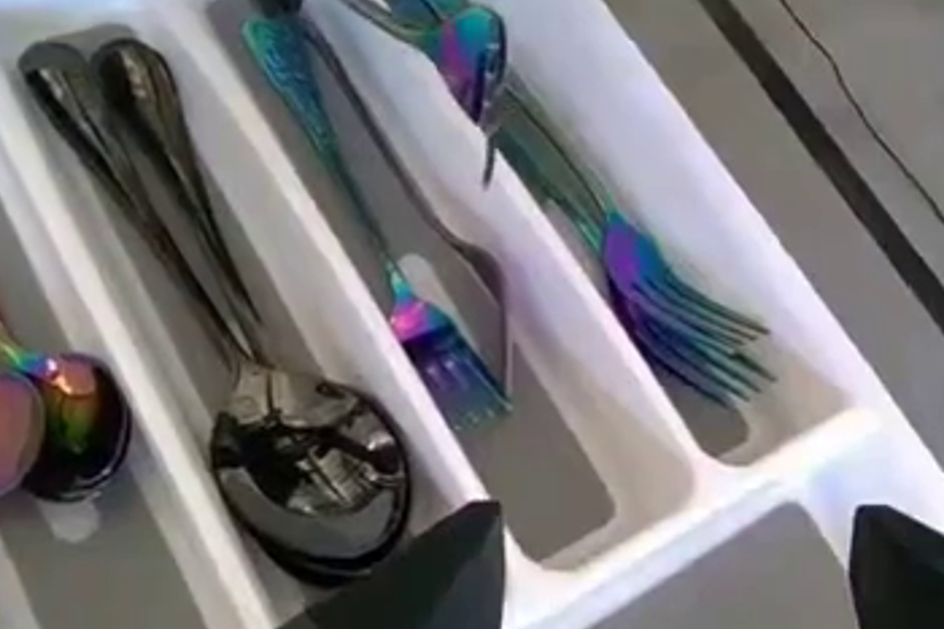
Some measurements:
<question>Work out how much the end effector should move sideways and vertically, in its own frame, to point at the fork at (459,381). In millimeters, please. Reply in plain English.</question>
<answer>You'd move 56 mm left and 40 mm down.</answer>
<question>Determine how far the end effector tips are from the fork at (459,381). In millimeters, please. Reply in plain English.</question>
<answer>About 180 mm from the fork at (459,381).</answer>
